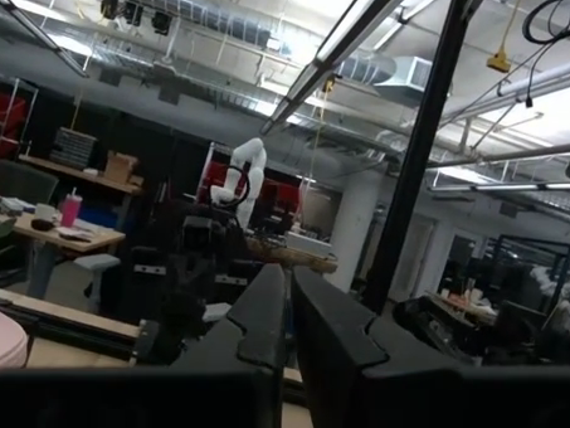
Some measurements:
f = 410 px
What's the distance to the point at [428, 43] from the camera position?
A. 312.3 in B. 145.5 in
B
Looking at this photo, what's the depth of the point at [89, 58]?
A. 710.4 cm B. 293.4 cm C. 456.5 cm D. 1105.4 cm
C
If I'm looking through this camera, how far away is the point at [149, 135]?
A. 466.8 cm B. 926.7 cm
A
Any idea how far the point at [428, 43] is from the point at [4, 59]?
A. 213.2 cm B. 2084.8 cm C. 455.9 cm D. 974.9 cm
C
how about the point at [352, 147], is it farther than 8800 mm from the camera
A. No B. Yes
A
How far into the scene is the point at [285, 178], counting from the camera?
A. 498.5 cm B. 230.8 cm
A
